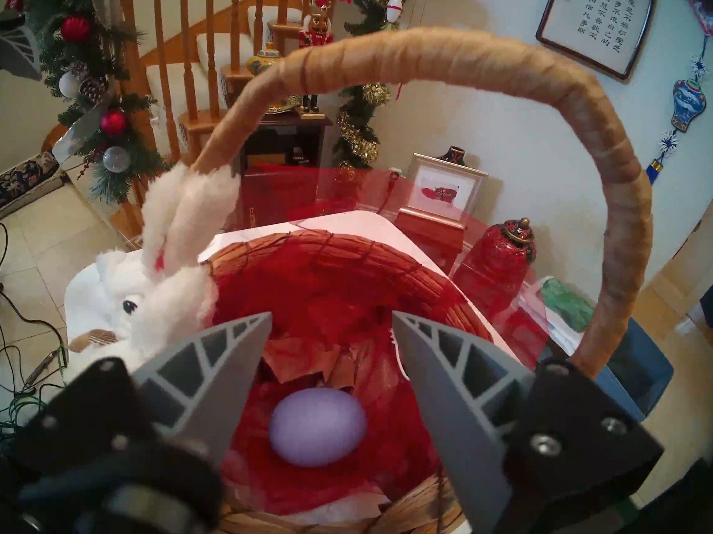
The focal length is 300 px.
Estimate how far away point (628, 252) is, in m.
0.076
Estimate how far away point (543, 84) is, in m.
0.066
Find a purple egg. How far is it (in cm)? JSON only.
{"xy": [317, 427], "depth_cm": 14.3}
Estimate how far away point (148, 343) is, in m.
0.116
